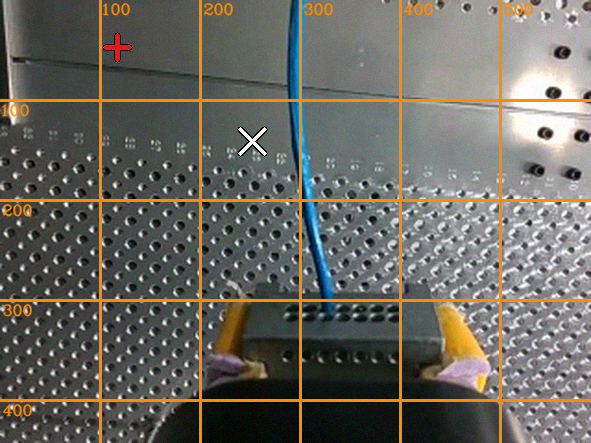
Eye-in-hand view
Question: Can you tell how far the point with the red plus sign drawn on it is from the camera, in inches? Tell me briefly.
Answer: Depth: 17.1 inches.

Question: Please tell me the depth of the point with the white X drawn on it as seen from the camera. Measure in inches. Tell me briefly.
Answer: 17.6 inches.

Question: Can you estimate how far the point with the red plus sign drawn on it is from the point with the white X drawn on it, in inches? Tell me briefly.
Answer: 4.7 inches

